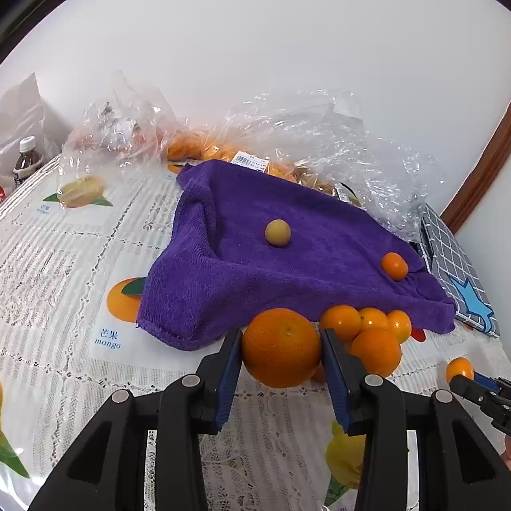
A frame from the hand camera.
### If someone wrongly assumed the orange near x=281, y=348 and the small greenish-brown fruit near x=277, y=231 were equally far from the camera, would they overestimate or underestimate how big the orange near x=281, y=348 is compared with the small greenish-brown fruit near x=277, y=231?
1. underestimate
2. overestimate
2. overestimate

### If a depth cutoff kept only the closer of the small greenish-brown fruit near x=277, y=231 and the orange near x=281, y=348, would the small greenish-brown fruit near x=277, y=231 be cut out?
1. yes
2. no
1. yes

